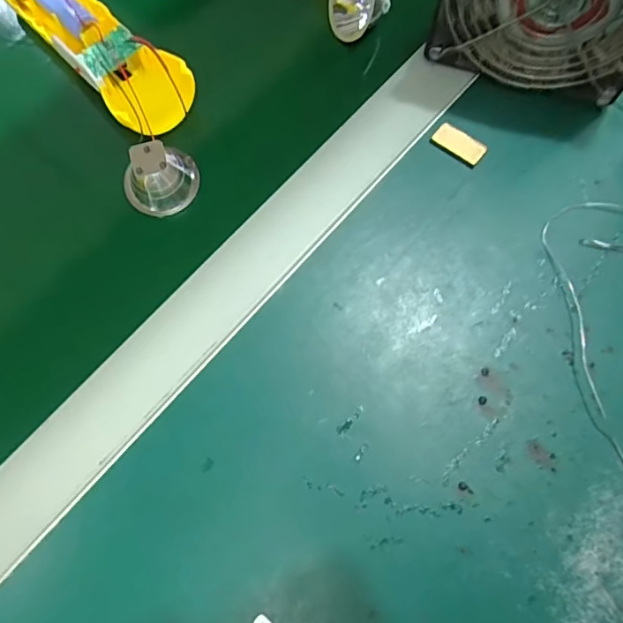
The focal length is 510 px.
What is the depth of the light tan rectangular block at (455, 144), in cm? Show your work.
Edge pixels: (436, 130), (482, 158)
Physical size: about 3.2 cm
Size in the image = sqrt((482 - 436)^2 + (158 - 130)^2) = 54 px
Distance = focal length * physical size / size in the image = 510 * 3.2 / 54 = 30.2 cm
